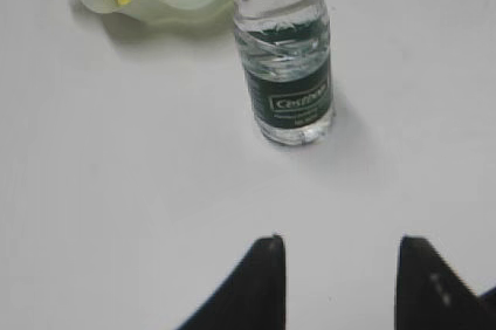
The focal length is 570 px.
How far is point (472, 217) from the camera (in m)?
0.371
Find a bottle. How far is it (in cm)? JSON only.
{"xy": [282, 22], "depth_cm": 31.2}
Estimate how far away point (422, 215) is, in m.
0.373
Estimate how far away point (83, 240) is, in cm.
37.5
